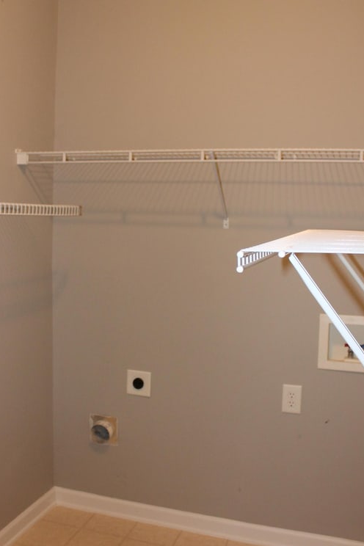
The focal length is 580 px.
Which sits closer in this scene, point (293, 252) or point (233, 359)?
point (293, 252)

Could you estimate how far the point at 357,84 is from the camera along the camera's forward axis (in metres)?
2.10

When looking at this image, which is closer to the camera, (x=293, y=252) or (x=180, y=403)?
(x=293, y=252)

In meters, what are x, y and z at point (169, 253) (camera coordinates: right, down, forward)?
(-0.05, -0.08, 2.36)

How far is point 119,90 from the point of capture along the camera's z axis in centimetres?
236

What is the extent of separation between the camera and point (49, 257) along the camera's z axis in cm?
249

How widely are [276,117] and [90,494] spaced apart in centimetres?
178

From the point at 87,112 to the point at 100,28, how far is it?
1.13ft

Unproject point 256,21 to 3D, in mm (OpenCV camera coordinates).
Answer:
(284, -958, 2194)

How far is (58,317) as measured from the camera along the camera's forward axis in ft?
8.30

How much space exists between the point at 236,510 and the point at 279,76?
1728 mm

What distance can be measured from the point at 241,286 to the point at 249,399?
0.45m

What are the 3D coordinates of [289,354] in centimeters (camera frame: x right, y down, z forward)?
(42, 31, 227)

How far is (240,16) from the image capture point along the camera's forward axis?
2208 mm

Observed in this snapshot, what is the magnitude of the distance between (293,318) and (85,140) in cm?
113

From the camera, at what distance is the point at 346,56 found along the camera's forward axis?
211 cm

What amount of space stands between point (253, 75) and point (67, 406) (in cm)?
160

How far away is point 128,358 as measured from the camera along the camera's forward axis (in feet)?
8.06

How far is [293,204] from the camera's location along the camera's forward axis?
2.20m

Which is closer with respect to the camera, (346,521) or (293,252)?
(293,252)

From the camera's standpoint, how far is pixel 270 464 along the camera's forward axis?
2333mm
